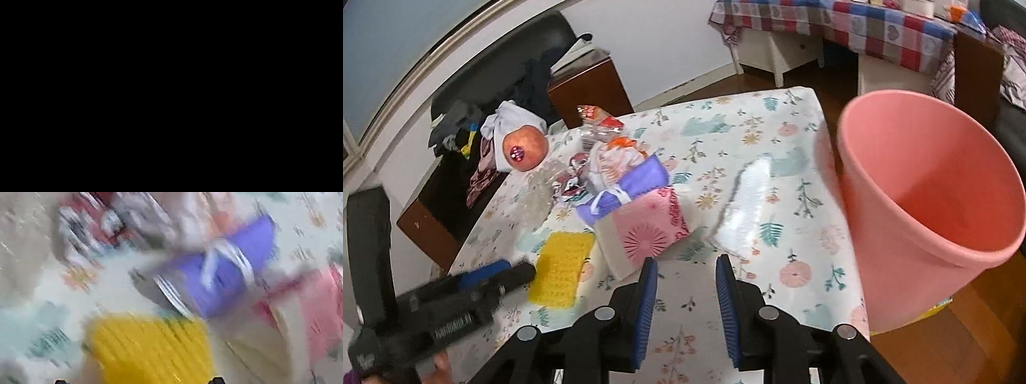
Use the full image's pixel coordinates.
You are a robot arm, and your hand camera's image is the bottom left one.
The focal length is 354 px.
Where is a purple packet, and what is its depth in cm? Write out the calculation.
Location: (219, 272)
Opposite edges: (207, 248), (236, 306)
Apparent size = sqrt((236 - 207)^2 + (306 - 248)^2) = 65 px
Actual size ≈ 3.9 cm
Depth = focal length * actual size / apparent size = 354 * 3.9 / 65 = 21.2 cm
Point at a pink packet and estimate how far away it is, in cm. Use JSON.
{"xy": [322, 307], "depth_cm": 18.5}
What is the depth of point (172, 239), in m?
0.21
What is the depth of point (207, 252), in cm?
20.4
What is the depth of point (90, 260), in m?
0.22
